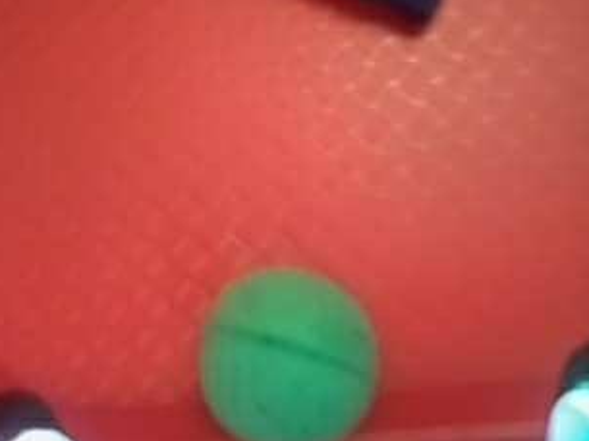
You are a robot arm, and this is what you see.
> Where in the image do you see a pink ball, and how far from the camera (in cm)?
I don't see the pink ball anywhere in the frame.
